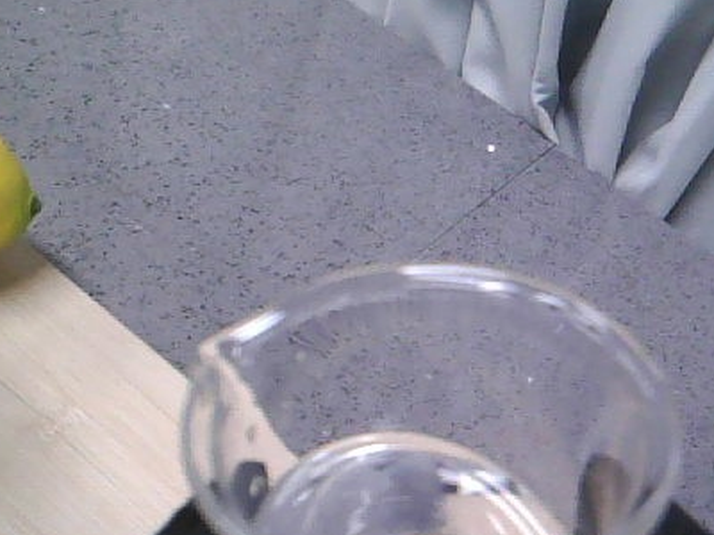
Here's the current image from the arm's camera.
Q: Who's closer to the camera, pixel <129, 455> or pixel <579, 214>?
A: pixel <129, 455>
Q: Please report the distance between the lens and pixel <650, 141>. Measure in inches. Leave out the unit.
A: 20.7
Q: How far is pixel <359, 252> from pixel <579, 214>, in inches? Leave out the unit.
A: 6.1
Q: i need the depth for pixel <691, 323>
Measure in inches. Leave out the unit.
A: 18.7
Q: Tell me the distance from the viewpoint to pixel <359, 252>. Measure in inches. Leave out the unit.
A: 17.3
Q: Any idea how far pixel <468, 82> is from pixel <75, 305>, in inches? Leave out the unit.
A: 13.1
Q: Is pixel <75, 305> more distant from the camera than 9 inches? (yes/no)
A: Yes.
